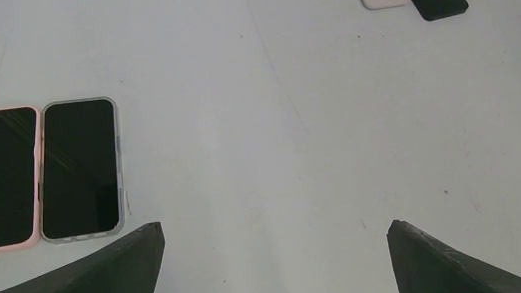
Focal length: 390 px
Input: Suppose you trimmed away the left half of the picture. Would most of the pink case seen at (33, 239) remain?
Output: no
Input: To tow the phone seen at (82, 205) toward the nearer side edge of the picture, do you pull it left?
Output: yes
